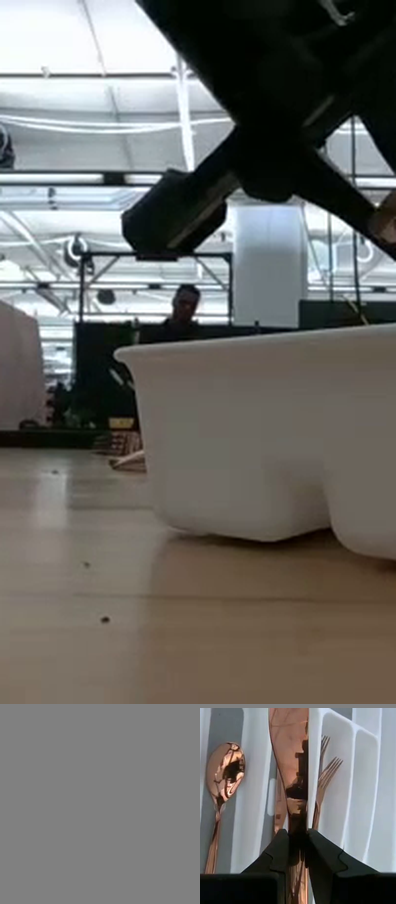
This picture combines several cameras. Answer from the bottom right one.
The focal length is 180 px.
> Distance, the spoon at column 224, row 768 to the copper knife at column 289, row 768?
7.9 cm
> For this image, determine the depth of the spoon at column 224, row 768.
14.5 cm
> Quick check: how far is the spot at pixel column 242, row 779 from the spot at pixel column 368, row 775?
19.2 cm
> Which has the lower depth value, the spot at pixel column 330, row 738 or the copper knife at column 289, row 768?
the copper knife at column 289, row 768
